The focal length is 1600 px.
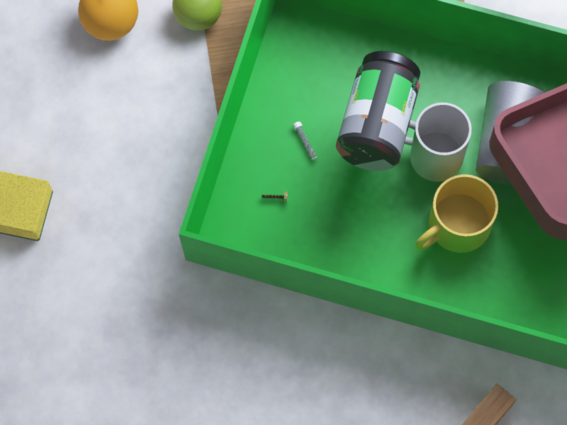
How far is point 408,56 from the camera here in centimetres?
216.5

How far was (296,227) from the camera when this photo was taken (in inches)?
82.49

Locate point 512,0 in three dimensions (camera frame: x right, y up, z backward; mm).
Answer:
(313, 290, -2193)

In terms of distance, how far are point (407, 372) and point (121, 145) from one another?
1.593 ft

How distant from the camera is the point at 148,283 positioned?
81.91 inches

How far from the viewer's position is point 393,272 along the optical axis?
207.6 centimetres

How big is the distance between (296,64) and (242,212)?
0.220m

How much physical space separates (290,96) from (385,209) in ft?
0.662

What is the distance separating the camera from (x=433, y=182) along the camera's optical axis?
211.1 cm

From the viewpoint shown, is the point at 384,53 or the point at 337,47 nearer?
the point at 384,53

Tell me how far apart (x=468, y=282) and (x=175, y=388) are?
40.0cm

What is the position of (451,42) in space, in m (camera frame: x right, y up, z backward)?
(0.228, 0.230, -2.170)

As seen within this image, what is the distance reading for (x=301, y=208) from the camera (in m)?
2.103

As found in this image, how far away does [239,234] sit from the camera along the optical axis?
2093 mm

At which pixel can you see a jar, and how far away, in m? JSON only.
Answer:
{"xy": [379, 111], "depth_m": 1.966}

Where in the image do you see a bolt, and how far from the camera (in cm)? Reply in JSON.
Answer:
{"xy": [304, 139], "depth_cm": 212.1}

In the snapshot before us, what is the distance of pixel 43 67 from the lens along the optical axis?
217.3 cm

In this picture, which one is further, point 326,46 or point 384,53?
point 326,46
